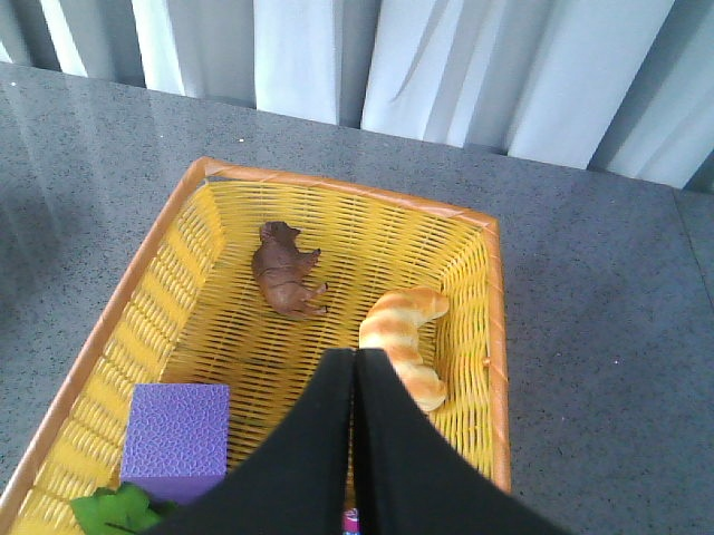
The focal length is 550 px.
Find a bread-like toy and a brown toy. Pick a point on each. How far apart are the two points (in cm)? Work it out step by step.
Bread-like toy: at (391, 326), depth ≈ 44.0 cm
Brown toy: at (281, 266), depth ≈ 47.5 cm
Offset in the image plane ≈ 10.3 cm
Depth offset = 47.5 − 44.0 = 3.5 cm
Straight-line distance = √(offset in the image plane² + depth offset²) = √(10.3² + 3.5²) = 10.9 cm
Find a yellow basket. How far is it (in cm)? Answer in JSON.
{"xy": [186, 318], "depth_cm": 45.9}
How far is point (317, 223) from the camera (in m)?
0.518
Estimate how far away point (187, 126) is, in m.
0.639
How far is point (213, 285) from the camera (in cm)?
48.6
